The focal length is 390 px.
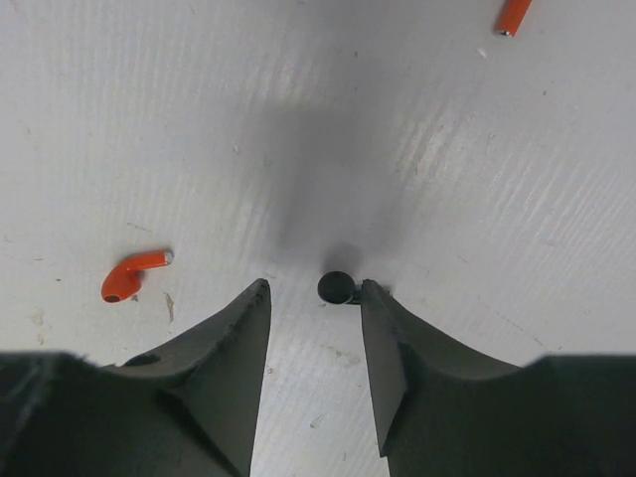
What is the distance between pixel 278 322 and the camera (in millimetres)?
178

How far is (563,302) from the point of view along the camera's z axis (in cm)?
16.6

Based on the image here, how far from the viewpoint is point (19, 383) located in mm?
33

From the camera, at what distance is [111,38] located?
13.0cm

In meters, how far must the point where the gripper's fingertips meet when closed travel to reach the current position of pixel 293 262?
0.02

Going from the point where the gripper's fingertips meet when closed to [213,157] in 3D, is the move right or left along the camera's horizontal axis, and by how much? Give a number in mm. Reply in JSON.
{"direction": "left", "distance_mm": 39}

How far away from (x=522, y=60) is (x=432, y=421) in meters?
0.12

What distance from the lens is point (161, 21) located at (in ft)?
0.42

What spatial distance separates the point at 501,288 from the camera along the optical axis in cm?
16.4

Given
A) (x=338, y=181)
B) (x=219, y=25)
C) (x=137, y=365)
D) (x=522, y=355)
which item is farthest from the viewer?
(x=522, y=355)

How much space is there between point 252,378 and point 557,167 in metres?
0.13

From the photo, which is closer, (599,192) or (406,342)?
(406,342)

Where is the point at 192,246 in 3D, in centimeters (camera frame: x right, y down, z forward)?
(-5.4, 0.2, 16.3)

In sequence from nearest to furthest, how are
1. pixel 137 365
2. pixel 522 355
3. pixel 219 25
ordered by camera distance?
pixel 137 365, pixel 219 25, pixel 522 355

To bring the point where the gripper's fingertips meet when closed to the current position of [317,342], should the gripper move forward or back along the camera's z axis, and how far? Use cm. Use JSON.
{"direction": "forward", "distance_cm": 3.2}

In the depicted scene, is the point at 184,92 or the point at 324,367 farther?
the point at 324,367

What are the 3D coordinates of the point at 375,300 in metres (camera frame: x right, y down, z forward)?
(0.017, 0.018, 0.117)

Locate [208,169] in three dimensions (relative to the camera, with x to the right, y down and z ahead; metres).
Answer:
(-0.043, -0.028, 0.149)

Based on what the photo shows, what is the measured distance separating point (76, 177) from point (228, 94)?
72mm

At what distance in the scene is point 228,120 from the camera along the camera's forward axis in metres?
0.14

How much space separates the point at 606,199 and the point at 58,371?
0.575ft

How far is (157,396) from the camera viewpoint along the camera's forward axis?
4.8cm

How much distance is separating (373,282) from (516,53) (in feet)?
0.30

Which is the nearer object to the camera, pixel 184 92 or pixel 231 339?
pixel 231 339

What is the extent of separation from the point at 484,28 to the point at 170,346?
132 millimetres

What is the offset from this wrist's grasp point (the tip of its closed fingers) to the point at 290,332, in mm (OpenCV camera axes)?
(-12, 25, 31)

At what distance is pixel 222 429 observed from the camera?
74 mm
